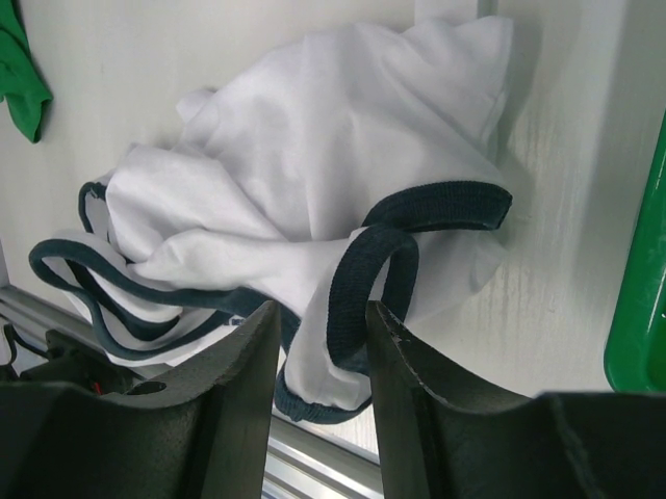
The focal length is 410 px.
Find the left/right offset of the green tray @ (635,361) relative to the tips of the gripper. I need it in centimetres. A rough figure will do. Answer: right by 10
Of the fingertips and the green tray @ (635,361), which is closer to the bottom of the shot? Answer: the green tray @ (635,361)
